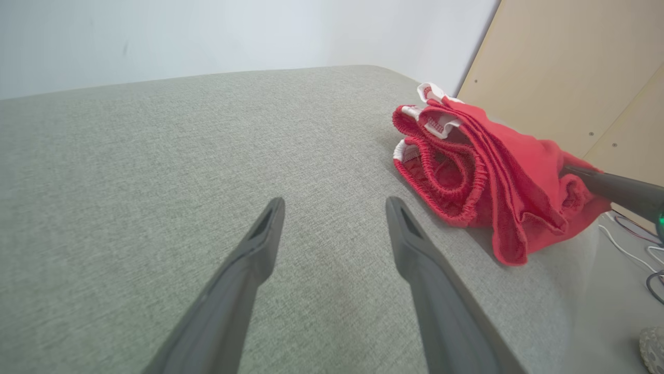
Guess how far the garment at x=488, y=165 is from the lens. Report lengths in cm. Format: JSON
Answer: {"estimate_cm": 17.5}
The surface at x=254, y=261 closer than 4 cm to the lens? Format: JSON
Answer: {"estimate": false}
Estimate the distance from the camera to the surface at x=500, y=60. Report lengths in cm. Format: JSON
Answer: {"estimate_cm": 105.5}
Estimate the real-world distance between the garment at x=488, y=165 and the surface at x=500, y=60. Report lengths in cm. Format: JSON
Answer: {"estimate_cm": 121.6}
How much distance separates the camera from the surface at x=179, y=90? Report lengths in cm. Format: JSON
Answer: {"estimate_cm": 27.2}
